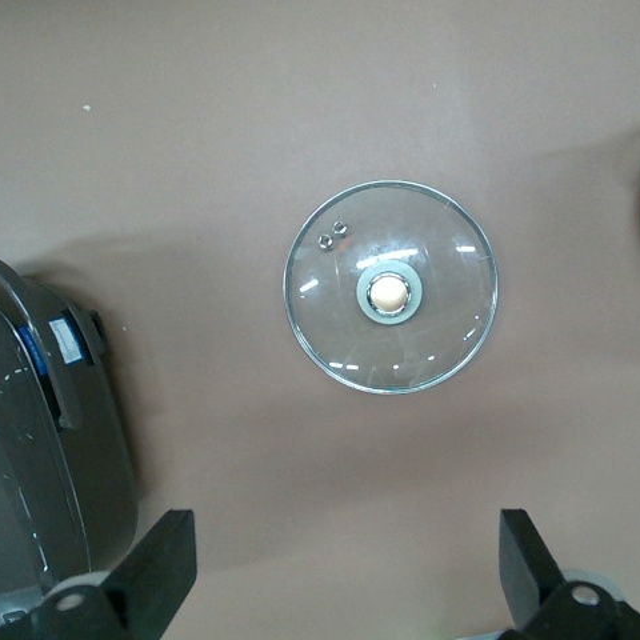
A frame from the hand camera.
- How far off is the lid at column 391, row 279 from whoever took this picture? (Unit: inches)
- 22 in.
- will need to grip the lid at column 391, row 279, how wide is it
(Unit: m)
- 0.24 m.
